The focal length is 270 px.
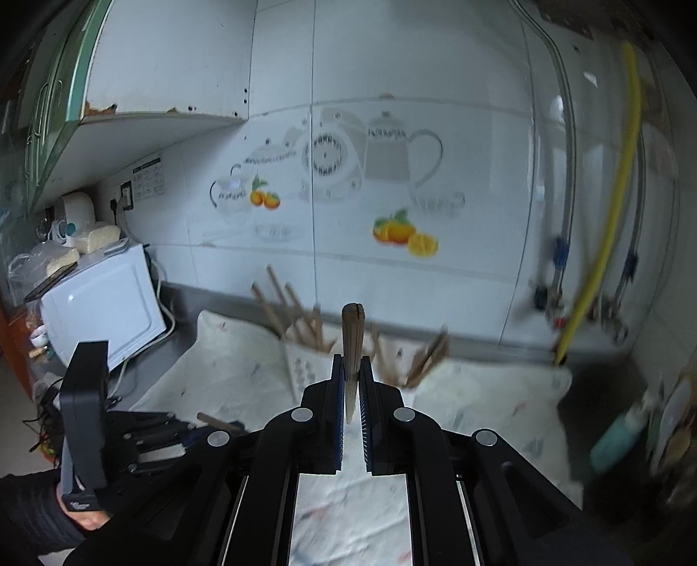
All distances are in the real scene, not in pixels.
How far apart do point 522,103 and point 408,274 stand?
32.3 centimetres

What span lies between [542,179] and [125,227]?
104.6cm

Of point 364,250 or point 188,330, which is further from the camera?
point 188,330

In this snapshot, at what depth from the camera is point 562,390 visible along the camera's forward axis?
1.143 feet

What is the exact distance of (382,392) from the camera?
9.7 centimetres

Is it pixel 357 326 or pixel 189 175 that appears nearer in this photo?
pixel 357 326

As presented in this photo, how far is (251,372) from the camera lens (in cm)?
49.6

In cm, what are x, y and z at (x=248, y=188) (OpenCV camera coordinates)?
(-17.9, -19.4, 43.3)

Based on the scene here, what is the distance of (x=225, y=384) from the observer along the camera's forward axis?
18.11 inches

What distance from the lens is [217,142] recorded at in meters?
0.409

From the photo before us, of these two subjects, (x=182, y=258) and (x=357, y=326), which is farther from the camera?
(x=182, y=258)

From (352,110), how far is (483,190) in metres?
0.220

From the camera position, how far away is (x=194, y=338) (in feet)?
1.994

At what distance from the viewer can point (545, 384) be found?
0.356 m

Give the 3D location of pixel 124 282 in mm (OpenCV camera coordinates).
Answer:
(-513, -31, 458)

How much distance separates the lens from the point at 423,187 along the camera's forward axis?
1.134ft

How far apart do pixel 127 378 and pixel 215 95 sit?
611mm

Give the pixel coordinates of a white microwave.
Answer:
(104, 305)
